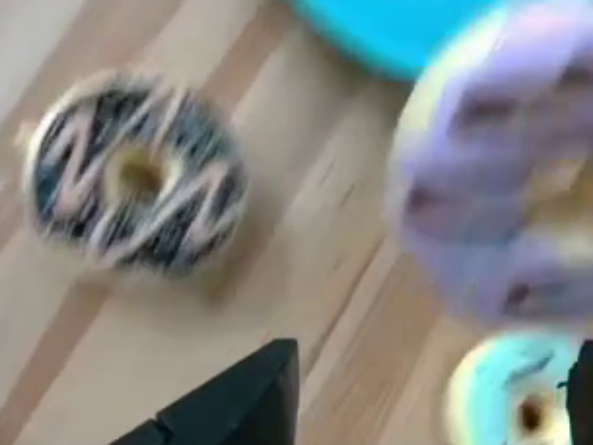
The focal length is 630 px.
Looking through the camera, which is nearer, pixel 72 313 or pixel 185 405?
pixel 185 405

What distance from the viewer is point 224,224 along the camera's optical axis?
0.255 m

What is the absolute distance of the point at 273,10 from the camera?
30.6 cm

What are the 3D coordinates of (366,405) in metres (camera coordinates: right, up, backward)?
(0.033, -0.084, -0.284)

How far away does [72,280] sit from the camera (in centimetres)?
26.7

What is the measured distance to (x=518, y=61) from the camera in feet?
0.408

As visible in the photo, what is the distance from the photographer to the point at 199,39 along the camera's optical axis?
0.296 m

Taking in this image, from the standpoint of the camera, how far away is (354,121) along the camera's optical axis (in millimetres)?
306

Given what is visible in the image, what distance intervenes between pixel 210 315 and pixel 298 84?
11.4 cm

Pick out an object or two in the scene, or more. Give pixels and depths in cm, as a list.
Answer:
- chocolate donut [135, 173]: 25.7 cm

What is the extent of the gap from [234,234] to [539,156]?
0.172 meters

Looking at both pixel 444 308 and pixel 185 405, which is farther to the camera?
pixel 444 308

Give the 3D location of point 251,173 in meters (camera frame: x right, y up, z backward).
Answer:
(-0.019, 0.021, -0.291)

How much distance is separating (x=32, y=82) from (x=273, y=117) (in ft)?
0.323

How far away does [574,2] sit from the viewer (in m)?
0.124

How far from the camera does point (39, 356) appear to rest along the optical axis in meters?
0.260

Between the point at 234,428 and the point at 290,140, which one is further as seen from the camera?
the point at 290,140
